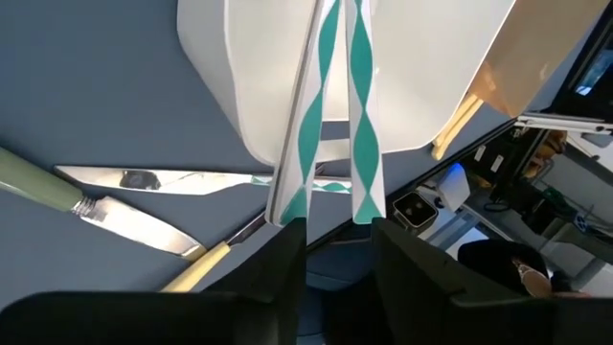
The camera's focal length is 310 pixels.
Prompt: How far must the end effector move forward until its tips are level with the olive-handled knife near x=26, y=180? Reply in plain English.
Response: Approx. 3.0 cm.

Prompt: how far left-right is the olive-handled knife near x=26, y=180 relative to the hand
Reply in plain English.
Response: Should be 13.6 cm left.

